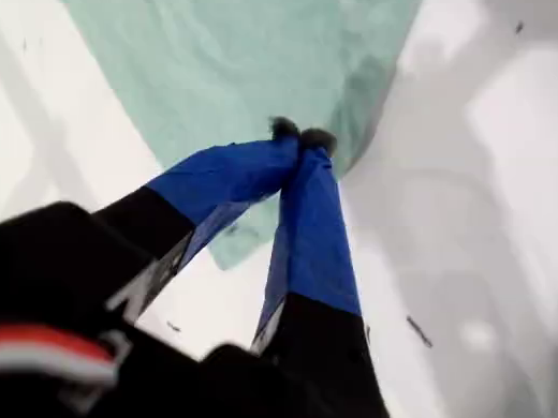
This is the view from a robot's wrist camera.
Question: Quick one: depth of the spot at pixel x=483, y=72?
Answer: 24.6 cm

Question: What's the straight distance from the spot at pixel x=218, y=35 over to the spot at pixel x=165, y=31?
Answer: 4.7 cm

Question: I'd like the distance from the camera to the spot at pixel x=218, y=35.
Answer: 33.0 cm

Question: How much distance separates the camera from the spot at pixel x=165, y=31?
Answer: 35.5 cm

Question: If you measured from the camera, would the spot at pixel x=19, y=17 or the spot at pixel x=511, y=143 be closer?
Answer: the spot at pixel x=511, y=143

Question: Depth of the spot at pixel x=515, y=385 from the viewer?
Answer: 25.6 cm

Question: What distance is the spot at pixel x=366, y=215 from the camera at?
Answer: 29.0 cm

